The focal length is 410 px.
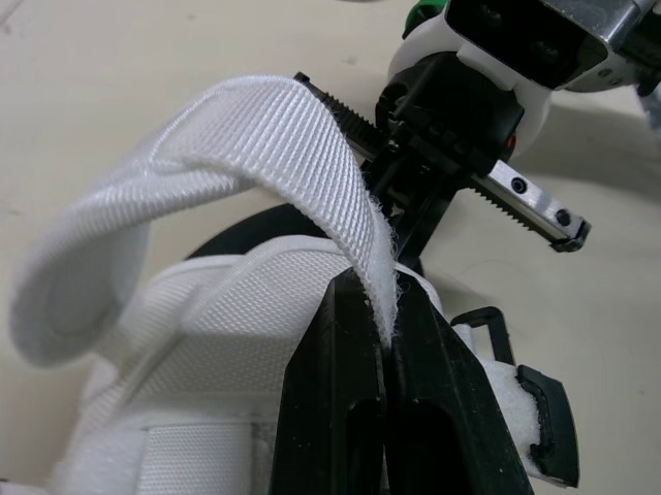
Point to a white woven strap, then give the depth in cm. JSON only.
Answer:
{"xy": [278, 134], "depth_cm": 6.5}

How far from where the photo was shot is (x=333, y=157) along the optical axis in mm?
69

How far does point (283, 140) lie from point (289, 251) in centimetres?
5.5

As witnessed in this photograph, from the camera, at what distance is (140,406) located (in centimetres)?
9.2

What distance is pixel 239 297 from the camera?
0.105 metres

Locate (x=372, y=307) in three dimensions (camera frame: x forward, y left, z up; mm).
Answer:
(71, -7, -11)

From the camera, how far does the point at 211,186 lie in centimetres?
5.9

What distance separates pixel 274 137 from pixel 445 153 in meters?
0.084

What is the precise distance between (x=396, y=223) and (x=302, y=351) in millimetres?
89

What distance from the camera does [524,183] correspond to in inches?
5.42

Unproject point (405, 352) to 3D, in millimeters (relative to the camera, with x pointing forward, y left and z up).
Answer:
(63, -11, -16)

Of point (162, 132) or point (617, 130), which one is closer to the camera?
point (162, 132)

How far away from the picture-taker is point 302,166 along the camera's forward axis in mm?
63

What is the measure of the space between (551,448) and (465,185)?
0.277ft

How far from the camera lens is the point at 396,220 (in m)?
0.147

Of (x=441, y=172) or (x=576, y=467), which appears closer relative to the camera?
(x=576, y=467)

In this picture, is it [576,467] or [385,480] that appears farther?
[576,467]

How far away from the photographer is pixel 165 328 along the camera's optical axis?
10.2cm
